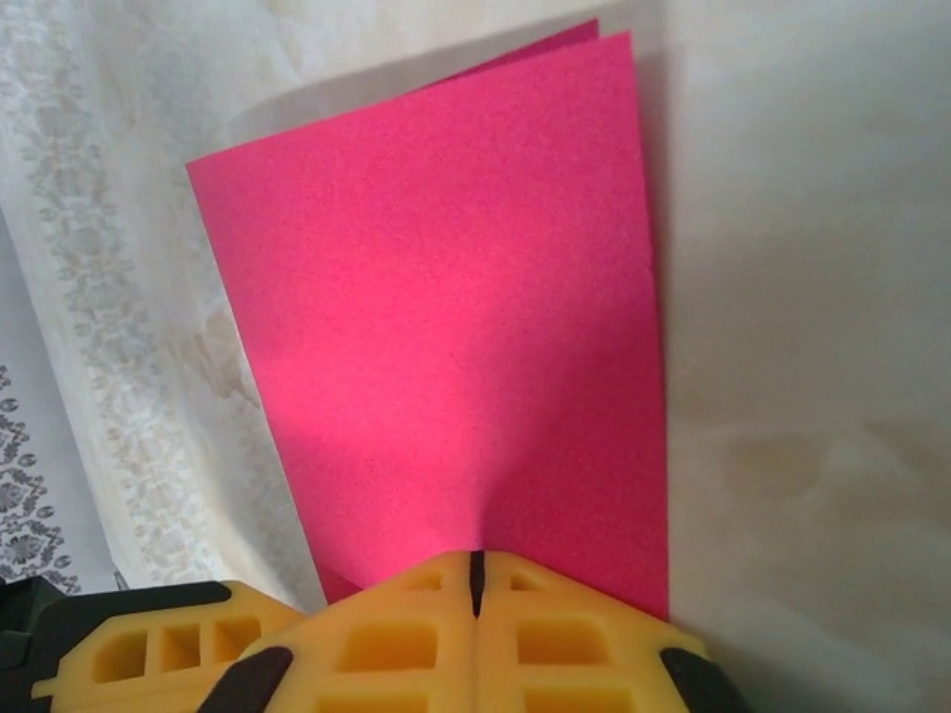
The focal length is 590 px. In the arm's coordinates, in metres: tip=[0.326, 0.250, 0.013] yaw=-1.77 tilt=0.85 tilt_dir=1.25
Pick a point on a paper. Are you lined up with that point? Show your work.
Paper: pixel (434, 253)
Going straight down, the gripper lands at: (492, 575)
Gap right in the picture ≈ -0.007 m
Gap up in the picture ≈ 0.052 m
Picture right, in the arm's axes = (cos(yaw), sin(yaw)) = (cos(-1.77), sin(-1.77)) = (-0.198, -0.980)
Picture up, in the arm's axes = (-sin(yaw), cos(yaw)) = (0.980, -0.198)
Move = gap right × picture right + gap up × picture up = -0.007 × (-0.198, -0.980) + 0.052 × (0.980, -0.198) = (0.052, -0.003) m
New position = tip + move = (0.326, 0.250) + (0.052, -0.003) = (0.378, 0.247) m
Distance to move = √(0.052² + (-0.003)²) = 0.052 m
Lined up (within 0.02 m)? 0.052 ≥ 0.02, so no
